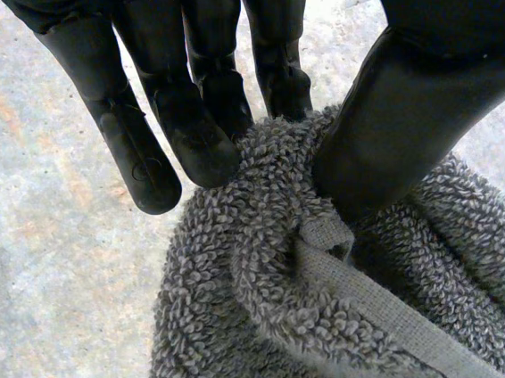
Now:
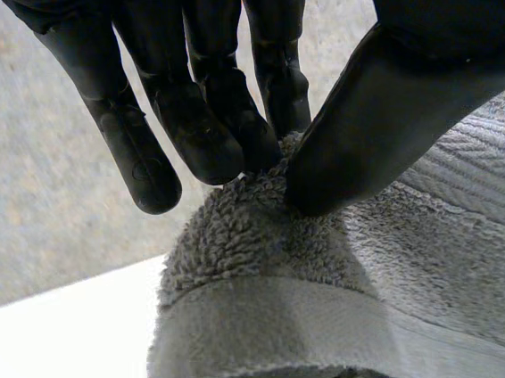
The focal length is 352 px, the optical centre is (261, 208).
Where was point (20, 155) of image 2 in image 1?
[149, 290]
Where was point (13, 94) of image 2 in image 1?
[135, 233]
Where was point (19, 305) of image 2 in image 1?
out of view
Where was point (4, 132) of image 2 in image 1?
[133, 271]
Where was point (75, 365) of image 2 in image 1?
out of view
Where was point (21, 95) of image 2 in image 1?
[141, 232]
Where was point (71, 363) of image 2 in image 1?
out of view
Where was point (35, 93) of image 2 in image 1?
[152, 226]
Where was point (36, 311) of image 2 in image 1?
out of view
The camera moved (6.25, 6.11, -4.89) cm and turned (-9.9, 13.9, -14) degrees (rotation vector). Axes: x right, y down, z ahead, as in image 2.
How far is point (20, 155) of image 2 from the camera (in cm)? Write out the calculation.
In image 1: (149, 290)
Lens distortion: small
Without the rotation = (149, 290) rotated by (9.9, -13.9, 14) degrees = (38, 191)
Disparity in y = 191 − 155 = 36 px
Pixels from centre = 191 − 208 = -17 px
Depth = (focal length × move down − pixels from centre × move ahead) ÷ disparity = (352 × 6.11 − (-17) × (-4.89)) ÷ 36 = (2150.72 − 83.13) ÷ 36 = 2067.59 ÷ 36 = 57.4 cm
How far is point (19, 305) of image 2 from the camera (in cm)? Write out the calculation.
In image 1: out of view, so can't triangulate
Estimated depth ≈ 59.1 cm
